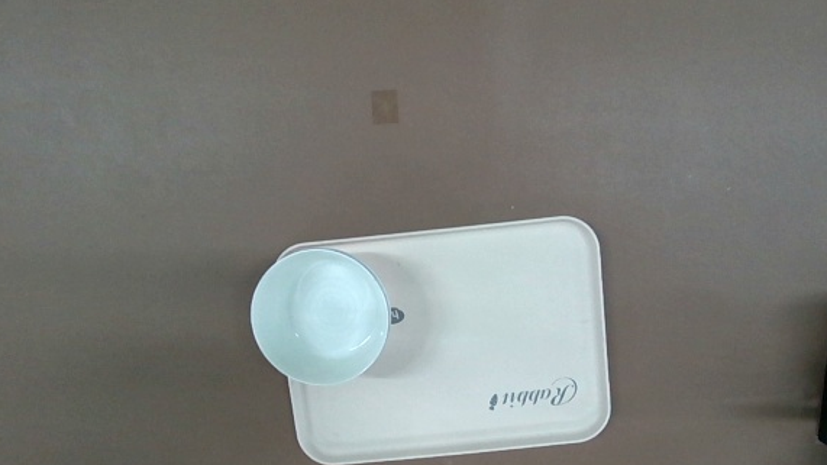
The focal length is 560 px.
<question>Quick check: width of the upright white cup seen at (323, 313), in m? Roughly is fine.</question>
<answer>0.12 m</answer>
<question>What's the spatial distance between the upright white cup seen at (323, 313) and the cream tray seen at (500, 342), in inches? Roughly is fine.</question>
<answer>7 in</answer>
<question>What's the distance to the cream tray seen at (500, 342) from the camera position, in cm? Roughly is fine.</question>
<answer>54 cm</answer>
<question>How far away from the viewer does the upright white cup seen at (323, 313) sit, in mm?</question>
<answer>521 mm</answer>
